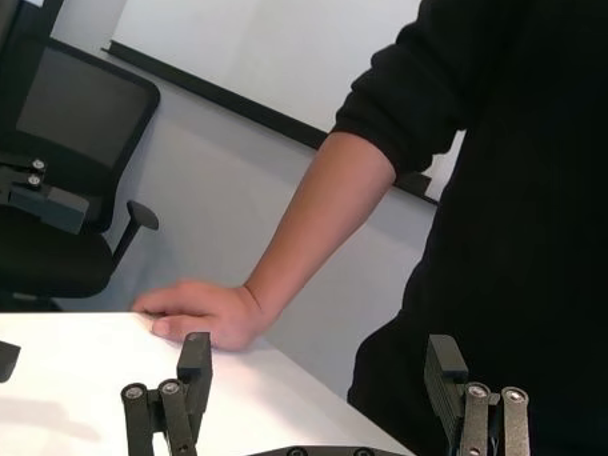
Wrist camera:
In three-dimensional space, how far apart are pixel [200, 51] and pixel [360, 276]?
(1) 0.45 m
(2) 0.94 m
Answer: (2) 0.94 m
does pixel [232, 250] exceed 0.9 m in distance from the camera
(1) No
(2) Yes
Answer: (2) Yes
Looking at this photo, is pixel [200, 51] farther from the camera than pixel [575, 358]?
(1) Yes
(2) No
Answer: (1) Yes
